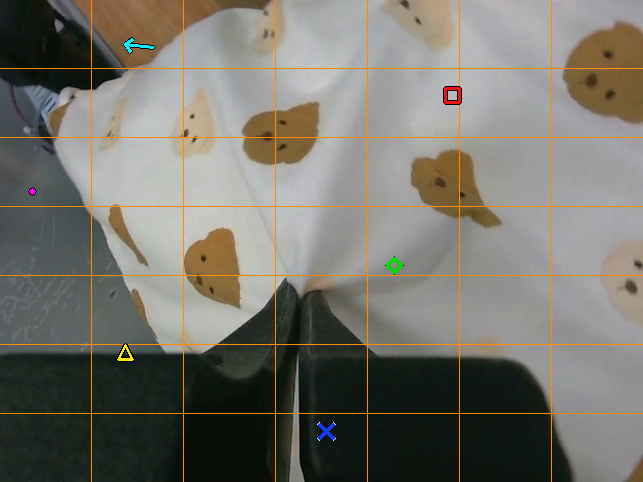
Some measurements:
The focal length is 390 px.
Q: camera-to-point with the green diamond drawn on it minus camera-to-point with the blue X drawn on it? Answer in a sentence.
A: Relative to the point with the blue X drawn on it, the point with the green diamond drawn on it is further back by 13.0 cm.
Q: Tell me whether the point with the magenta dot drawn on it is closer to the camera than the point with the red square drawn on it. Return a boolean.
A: False
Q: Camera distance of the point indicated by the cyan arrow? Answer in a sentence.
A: Measured from the camera, the point indicated by the cyan arrow is 47.8 cm away.
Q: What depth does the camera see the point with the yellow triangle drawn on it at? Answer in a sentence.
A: The distance from the camera to the point with the yellow triangle drawn on it is 42.0 cm.
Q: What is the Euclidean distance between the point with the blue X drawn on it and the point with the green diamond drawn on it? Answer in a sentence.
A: A string stretched from the point with the blue X drawn on it to the point with the green diamond drawn on it would measure 13.4 cm.
